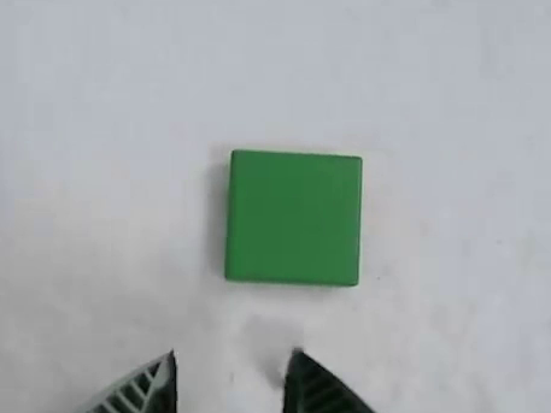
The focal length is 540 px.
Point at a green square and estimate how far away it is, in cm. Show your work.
Position in the image: (292, 218)
Edge pixels: (227, 215), (360, 221)
Span in pixels = sqrt((360 - 227)^2 + (221 - 215)^2) = 133 px
Physical span ≈ 3.4 cm
Distance from the camera = focal length * physical span / span in pixels = 540 * 3.4 / 133 = 13.8 cm
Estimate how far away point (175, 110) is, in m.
0.16
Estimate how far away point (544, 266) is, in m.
0.15
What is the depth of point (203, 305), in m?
0.15
